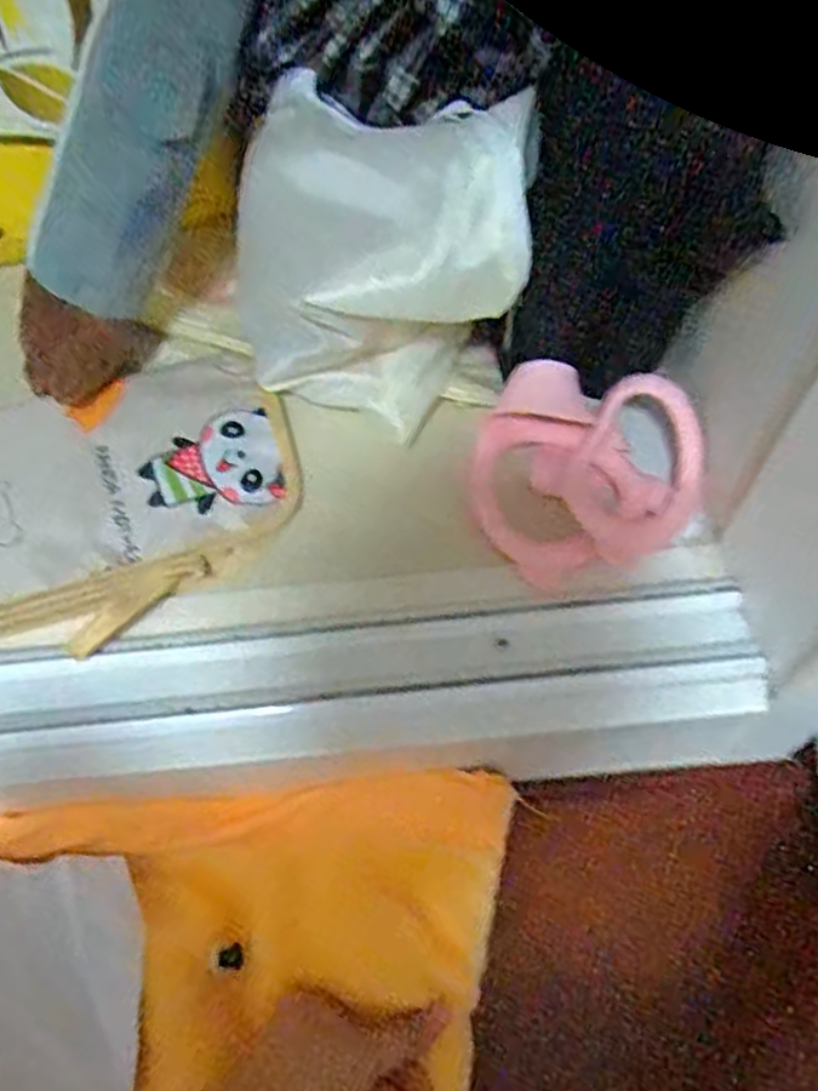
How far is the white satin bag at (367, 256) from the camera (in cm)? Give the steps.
Endpoints: (531, 90), (265, 389)
True size ≈ 24.2 cm
Size in the image = √((531 - 265)² + (389 - 90)²) = 400 px
Focal length ≈ 770 px
Depth = focal length × true size / size in the image = 770 × 24.2 / 400 = 46.6 cm
